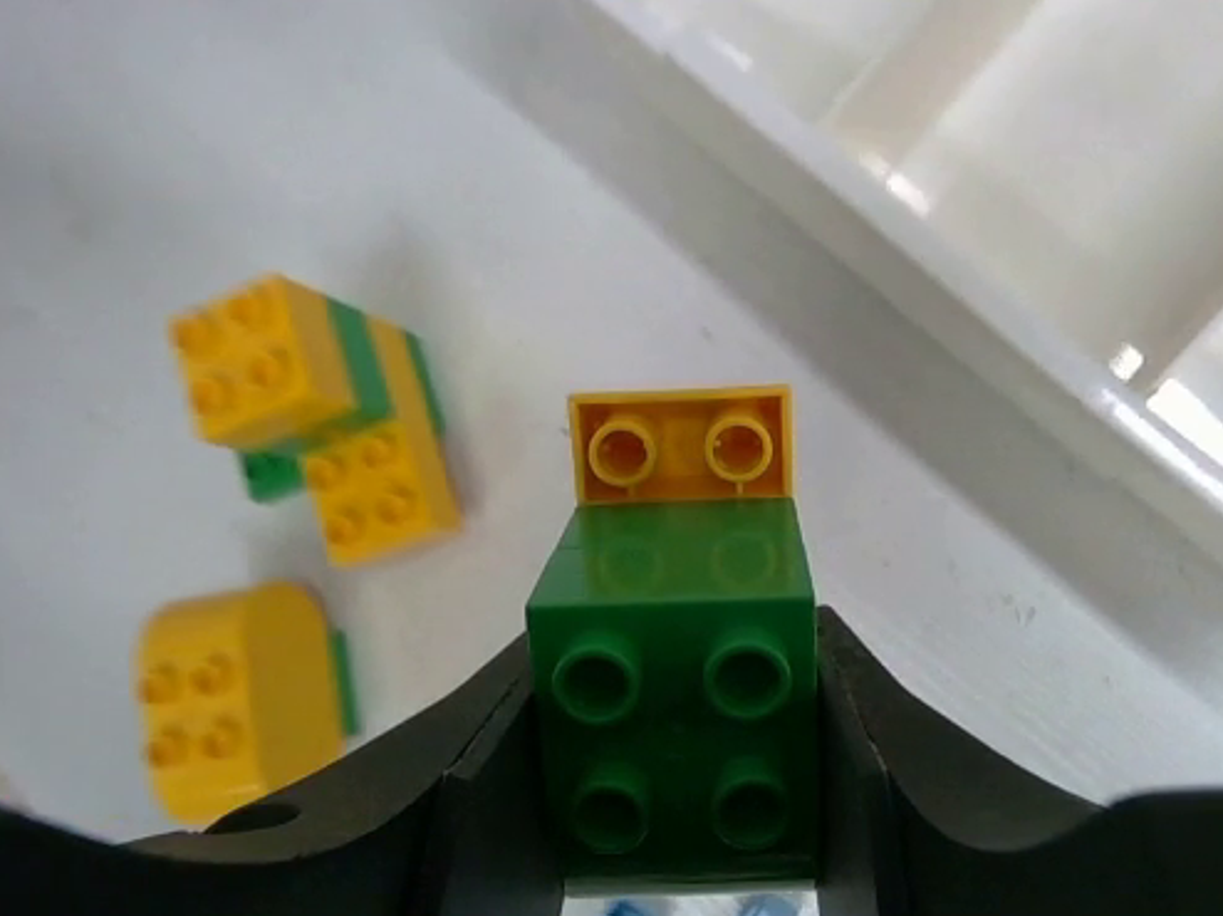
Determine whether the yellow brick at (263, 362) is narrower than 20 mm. no
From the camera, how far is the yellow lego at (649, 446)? It's roughly 138 mm from the lens.
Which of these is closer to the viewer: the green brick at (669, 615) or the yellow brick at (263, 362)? The green brick, it seems.
